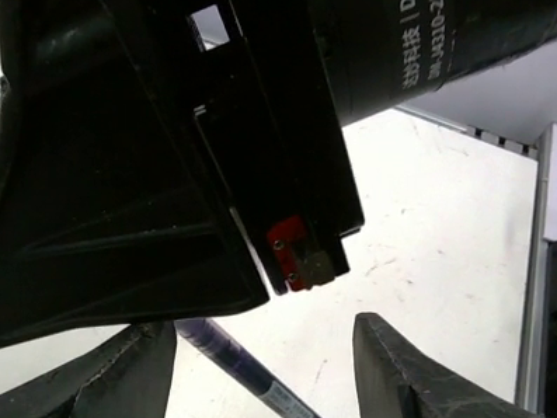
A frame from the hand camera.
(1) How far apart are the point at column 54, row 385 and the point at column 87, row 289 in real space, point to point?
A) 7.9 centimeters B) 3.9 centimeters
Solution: B
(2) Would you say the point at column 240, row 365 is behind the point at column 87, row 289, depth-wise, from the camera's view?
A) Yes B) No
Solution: A
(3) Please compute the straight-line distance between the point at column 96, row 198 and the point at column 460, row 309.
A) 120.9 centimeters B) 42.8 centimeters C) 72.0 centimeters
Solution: B
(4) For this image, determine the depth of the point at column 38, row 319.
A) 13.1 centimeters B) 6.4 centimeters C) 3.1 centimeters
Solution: A
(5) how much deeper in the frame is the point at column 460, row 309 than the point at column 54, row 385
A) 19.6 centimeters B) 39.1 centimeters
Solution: B
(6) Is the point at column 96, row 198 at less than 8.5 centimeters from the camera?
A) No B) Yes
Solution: A
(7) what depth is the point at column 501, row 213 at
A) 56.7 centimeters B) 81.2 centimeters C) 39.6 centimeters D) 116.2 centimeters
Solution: A
